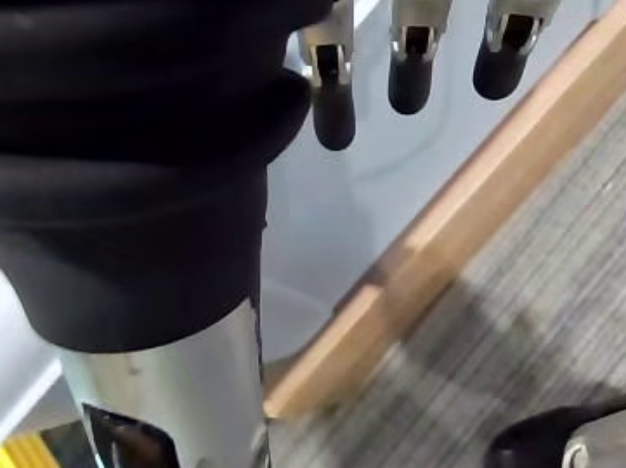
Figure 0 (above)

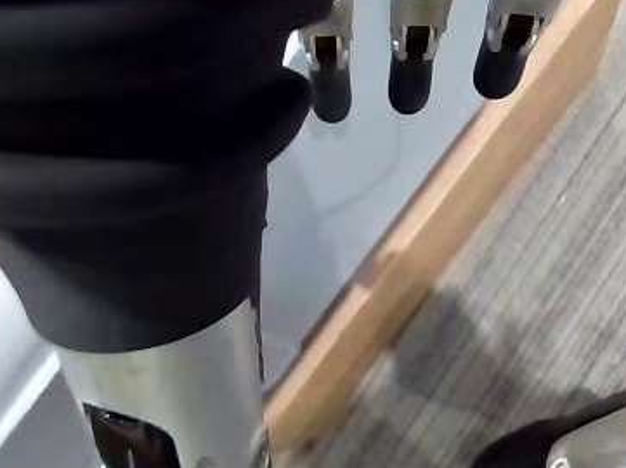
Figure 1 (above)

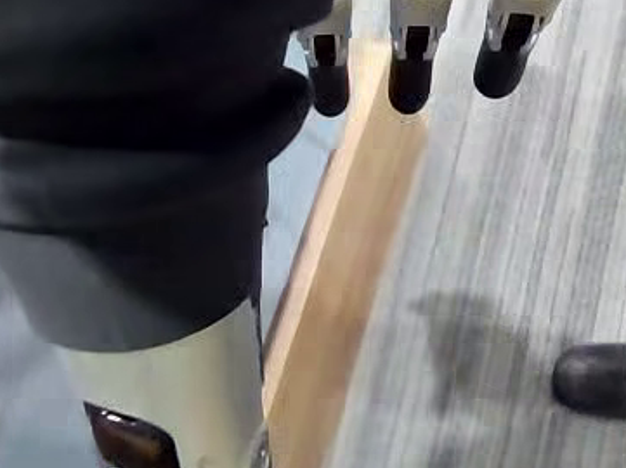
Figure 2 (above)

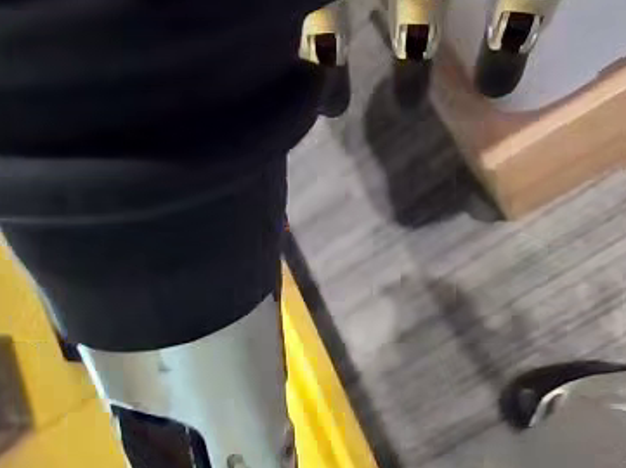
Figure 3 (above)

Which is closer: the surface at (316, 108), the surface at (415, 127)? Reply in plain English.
The surface at (316, 108) is nearer the lens.
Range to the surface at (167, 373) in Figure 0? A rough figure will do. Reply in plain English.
Approximately 0.07 metres.
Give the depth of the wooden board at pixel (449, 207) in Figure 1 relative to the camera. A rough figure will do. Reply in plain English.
Close to 0.47 metres.
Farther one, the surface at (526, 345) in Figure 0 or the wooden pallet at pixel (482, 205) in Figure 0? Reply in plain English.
The surface at (526, 345) in Figure 0, it's more distant.
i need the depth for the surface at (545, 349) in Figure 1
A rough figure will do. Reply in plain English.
0.55 metres or so.
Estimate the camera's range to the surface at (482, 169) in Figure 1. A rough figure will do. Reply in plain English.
It's roughly 0.48 metres from the lens.
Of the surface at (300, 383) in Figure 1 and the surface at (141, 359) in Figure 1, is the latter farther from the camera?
No
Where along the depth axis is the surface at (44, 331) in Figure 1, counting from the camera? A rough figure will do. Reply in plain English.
It's 0.07 metres away.
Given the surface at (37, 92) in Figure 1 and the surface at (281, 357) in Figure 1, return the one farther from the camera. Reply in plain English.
Looks like the surface at (281, 357) in Figure 1.
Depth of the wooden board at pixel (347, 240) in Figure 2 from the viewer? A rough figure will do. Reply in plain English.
Looks like 0.51 metres.
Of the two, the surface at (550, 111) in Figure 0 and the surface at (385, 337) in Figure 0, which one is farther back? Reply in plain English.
I think the surface at (385, 337) in Figure 0.
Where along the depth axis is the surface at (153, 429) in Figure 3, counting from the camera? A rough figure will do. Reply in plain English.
That's 0.07 metres.
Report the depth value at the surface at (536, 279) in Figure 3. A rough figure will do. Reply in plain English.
The depth is 0.58 metres.
